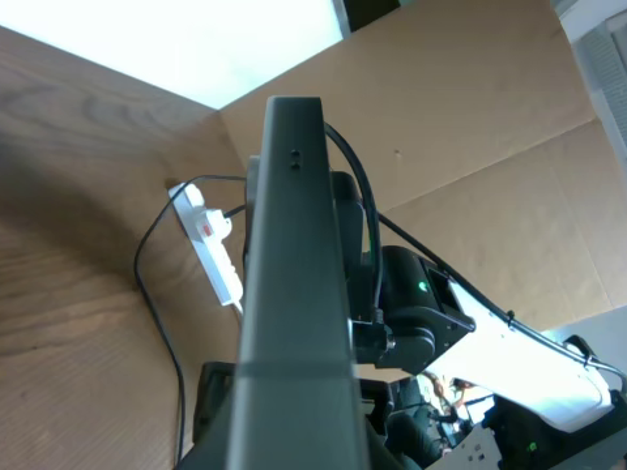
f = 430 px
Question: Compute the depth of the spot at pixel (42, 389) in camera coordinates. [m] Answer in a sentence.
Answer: The depth of the spot at pixel (42, 389) is 0.337 m.

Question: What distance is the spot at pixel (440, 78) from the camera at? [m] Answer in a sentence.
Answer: From the viewpoint of this photo, the spot at pixel (440, 78) is 0.927 m away.

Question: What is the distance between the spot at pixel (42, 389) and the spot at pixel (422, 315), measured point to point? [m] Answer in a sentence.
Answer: Between the spot at pixel (42, 389) and the spot at pixel (422, 315), the distance is 0.307 m.

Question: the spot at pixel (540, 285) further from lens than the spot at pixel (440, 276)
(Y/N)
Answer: Y

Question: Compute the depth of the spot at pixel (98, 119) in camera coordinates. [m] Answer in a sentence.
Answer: In this image, the depth of the spot at pixel (98, 119) is roughly 0.575 m.

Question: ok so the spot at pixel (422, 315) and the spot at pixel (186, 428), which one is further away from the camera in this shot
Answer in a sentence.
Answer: Comparing how far the spot at pixel (422, 315) and the spot at pixel (186, 428) are from the camera, the farther is the spot at pixel (186, 428).

